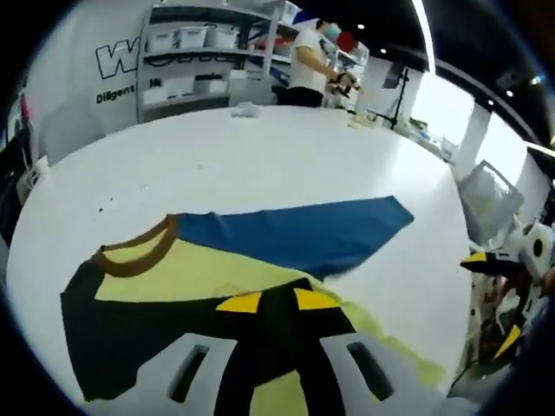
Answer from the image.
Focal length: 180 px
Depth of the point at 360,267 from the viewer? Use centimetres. ~22.3 cm
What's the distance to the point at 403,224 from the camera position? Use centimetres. ~30.7 cm
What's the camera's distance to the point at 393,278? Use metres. ~0.211 m
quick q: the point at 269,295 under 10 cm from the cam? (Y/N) N
